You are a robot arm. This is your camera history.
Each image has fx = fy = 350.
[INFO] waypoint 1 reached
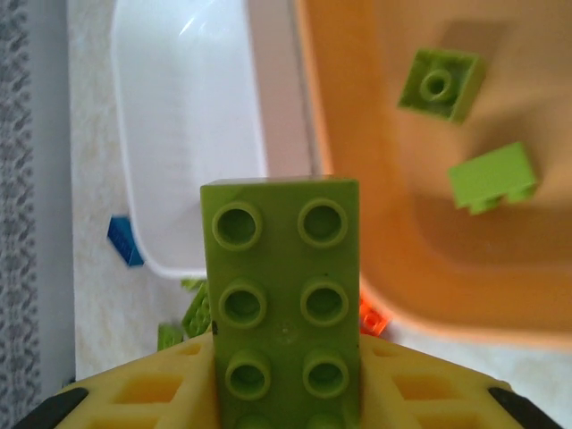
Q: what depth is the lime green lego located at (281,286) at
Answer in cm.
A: 7.4
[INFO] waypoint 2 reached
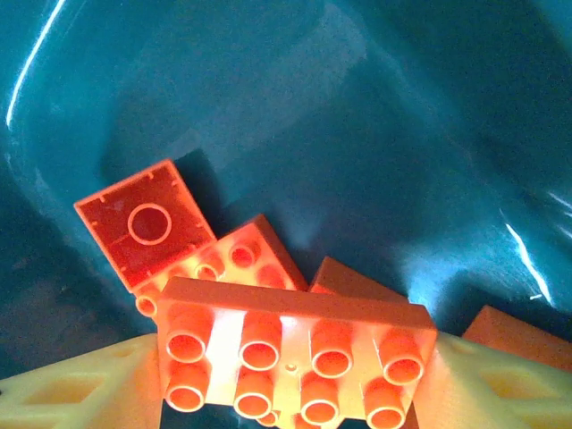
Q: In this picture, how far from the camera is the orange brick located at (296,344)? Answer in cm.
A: 8.2
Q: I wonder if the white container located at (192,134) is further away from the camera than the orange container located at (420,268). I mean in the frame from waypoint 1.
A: yes
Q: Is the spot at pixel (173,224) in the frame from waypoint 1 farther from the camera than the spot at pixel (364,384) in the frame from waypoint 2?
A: yes
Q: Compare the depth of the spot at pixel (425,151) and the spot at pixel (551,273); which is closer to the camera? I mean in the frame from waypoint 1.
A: spot at pixel (551,273)
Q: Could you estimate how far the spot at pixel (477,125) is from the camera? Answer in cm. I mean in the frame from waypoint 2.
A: 9.1
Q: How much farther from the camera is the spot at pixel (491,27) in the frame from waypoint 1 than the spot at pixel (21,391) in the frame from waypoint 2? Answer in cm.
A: 11.2
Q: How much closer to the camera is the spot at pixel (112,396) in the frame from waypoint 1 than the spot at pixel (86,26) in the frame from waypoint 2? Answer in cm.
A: 5.1
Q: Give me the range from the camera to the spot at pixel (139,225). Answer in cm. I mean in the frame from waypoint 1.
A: 30.2
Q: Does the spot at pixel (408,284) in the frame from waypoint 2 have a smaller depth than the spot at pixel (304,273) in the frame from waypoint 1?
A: no
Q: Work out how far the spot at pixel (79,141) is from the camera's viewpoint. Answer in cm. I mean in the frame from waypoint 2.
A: 13.1
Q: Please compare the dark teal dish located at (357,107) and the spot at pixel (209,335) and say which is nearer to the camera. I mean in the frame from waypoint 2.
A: spot at pixel (209,335)
